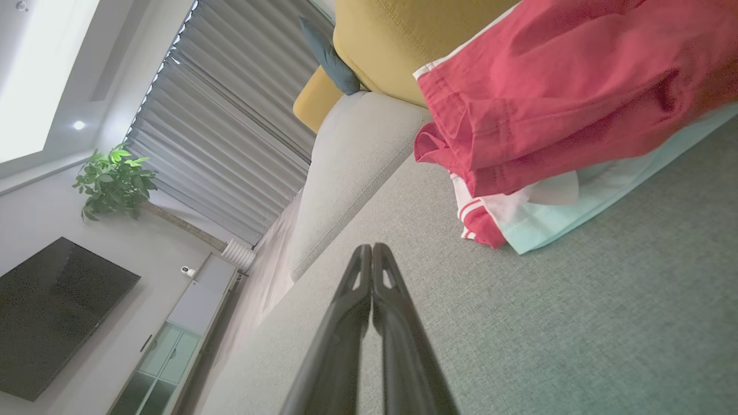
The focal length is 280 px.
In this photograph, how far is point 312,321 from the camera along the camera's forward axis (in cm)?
34.3

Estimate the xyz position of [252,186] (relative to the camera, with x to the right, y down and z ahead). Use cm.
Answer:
(-158.5, -60.2, 385.1)

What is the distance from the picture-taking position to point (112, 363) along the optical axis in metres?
2.036

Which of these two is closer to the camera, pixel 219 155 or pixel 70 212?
pixel 70 212

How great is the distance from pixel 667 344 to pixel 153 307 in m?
3.297

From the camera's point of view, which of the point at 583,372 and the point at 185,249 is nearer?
the point at 583,372

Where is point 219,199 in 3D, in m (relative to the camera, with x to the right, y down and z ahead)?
(-2.052, -0.434, 3.881)

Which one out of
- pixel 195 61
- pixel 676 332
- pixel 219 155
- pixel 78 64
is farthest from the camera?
pixel 219 155

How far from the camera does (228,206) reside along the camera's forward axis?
3.941m

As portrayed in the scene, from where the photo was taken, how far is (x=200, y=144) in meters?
3.532

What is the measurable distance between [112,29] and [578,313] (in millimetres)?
3956

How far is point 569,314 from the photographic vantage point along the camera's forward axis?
14.1cm

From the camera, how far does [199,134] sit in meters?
3.474

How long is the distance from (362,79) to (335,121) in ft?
0.929

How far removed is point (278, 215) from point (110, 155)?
1.935 metres

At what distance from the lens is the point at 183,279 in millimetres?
2972

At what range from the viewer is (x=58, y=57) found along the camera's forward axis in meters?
2.119
